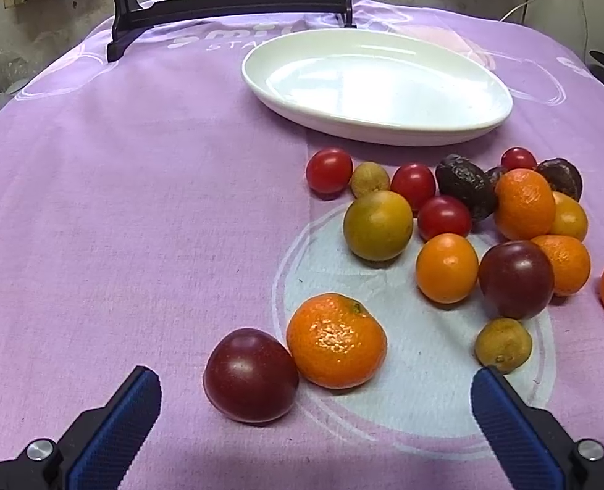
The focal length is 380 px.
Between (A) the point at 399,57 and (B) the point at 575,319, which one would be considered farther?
(A) the point at 399,57

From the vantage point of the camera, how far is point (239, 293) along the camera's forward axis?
0.656 feet

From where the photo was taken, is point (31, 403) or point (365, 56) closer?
point (31, 403)

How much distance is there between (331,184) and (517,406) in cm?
18.0

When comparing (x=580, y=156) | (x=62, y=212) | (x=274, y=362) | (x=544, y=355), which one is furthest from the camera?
(x=580, y=156)

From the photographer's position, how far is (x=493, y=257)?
0.545 ft

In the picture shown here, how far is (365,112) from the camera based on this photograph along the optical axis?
315 mm

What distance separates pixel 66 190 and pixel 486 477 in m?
0.331

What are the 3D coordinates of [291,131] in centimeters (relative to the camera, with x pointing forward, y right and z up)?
(29.9, -0.9, 9.3)

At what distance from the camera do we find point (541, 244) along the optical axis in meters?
0.182

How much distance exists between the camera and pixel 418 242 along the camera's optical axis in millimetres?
223

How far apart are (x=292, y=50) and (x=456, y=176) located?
26.9cm

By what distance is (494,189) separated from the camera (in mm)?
211

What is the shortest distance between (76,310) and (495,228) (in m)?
0.268

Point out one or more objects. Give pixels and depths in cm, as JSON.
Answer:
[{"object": "mandarin", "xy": [336, 340], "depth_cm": 14.8}, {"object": "white oval plate", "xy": [377, 87], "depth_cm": 35.2}, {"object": "dark plum", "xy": [251, 374], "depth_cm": 13.4}]

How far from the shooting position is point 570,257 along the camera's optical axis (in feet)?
0.564

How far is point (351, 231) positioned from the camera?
0.659 feet

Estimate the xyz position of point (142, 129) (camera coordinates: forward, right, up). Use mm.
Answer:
(310, -143, 105)
